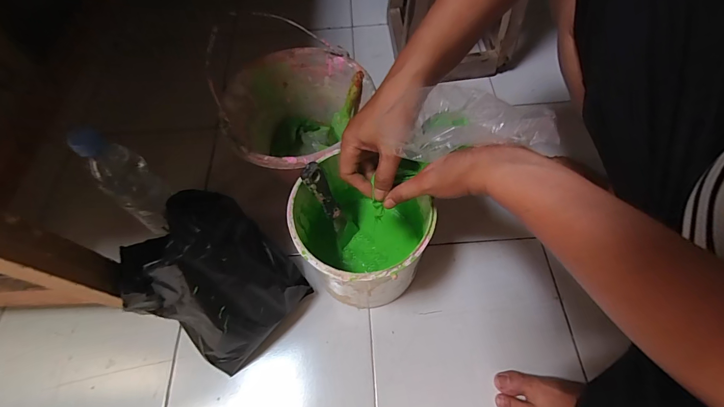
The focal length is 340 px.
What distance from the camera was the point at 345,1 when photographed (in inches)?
42.98

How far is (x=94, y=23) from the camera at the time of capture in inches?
34.67

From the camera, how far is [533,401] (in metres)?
0.45

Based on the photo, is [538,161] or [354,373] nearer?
[538,161]

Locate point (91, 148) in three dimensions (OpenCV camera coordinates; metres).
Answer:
(-0.339, -0.069, 0.424)

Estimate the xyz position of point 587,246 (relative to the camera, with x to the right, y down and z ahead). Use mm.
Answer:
(167, 32, 251)

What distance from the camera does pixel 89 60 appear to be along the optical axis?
90.7 cm

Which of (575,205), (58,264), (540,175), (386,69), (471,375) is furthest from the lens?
(386,69)

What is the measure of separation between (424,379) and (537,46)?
749 millimetres

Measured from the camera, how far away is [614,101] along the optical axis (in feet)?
1.09

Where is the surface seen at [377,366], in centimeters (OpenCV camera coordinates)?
(2.2, 24.3, 50.4)

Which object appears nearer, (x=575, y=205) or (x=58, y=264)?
(x=575, y=205)

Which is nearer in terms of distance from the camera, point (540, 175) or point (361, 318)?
point (540, 175)

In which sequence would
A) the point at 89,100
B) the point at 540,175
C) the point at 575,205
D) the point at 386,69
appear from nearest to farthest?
the point at 575,205
the point at 540,175
the point at 386,69
the point at 89,100

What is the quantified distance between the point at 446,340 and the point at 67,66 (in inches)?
44.51

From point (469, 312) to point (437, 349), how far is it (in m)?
0.07

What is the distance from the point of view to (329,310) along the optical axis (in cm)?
52.8

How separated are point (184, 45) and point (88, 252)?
804 millimetres

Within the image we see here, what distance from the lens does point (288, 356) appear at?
1.661 feet

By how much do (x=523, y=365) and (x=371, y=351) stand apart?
0.723ft

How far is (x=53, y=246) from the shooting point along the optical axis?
0.35 m

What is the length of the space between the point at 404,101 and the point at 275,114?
0.41 metres

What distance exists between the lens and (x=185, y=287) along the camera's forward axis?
15.38 inches
